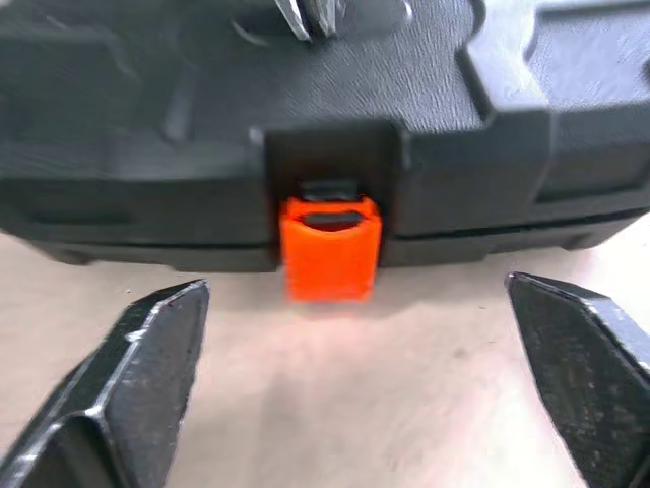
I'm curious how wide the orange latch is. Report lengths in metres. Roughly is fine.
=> 0.03 metres
